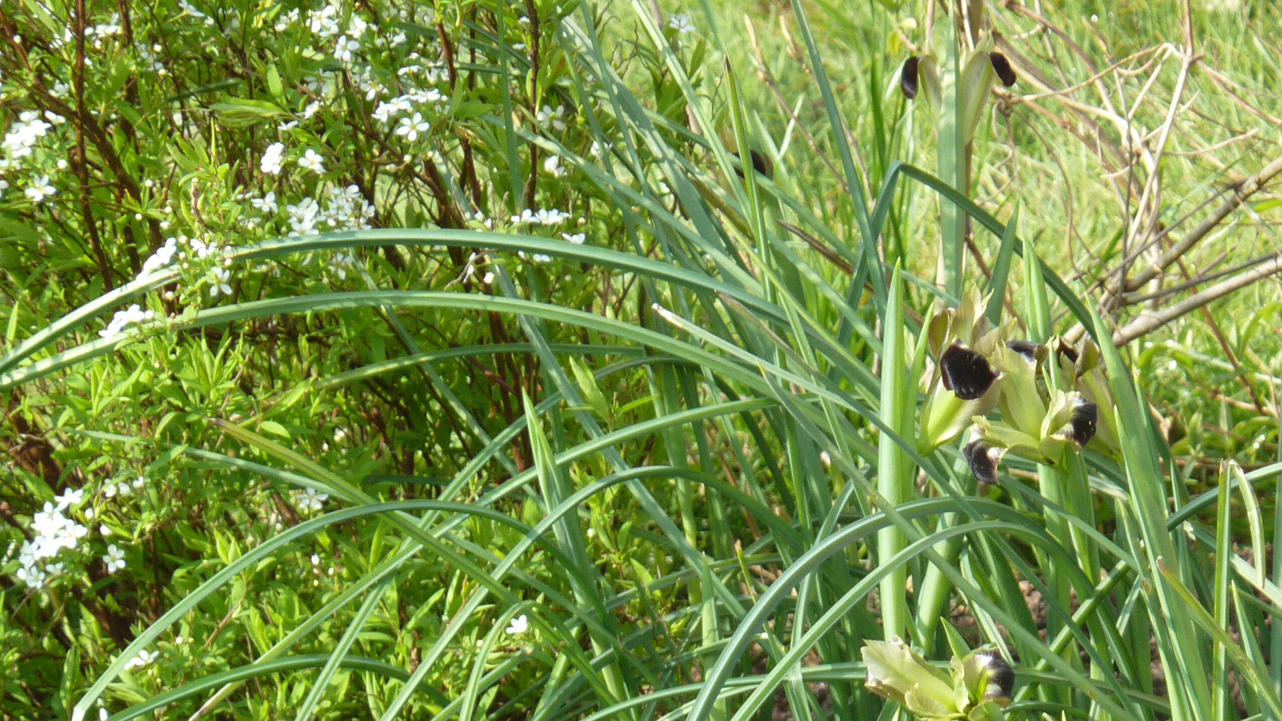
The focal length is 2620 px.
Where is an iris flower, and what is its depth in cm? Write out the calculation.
Pixel: (935, 701)
Edge pixels: (865, 687), (1006, 705)
Apparent span = sqrt((1006 - 865)^2 + (705 - 687)^2) = 142 px
Real span: about 5.3 cm
Distance = focal length * real span / apparent span = 2620 * 5.3 / 142 = 97.8 cm
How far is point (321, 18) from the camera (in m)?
1.336
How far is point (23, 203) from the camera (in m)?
1.342
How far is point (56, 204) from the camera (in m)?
1.375
